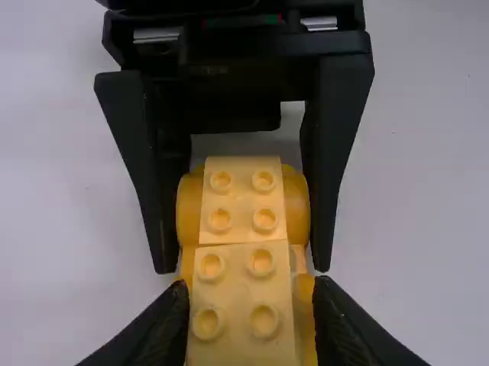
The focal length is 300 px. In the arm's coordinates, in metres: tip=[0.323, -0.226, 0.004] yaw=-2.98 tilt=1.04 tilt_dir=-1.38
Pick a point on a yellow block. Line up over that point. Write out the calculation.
Yellow block: at (242, 286)
Where the gripper would land: (252, 294)
Offset right in the image ≈ -0.003 m
Offset up in the image ≈ 0.002 m
Image right, in the arm's axes = (cos(yaw), sin(yaw)) = (cos(-2.98), sin(-2.98)) = (-0.987, -0.161)
Image up, in the arm's axes = (-sin(yaw), cos(yaw)) = (0.161, -0.987)
Move = offset right · image right + offset up · image up = -0.003 · (-0.987, -0.161) + 0.002 · (0.161, -0.987) = (0.003, -0.001) m
Goal = tip + move = (0.323, -0.226) + (0.003, -0.001) = (0.326, -0.227) m
Distance to move = √(0.003² + (-0.001)²) = 0.003 m
Lined up to begin with (within 0.02 m)? 0.003 < 0.02, so yes
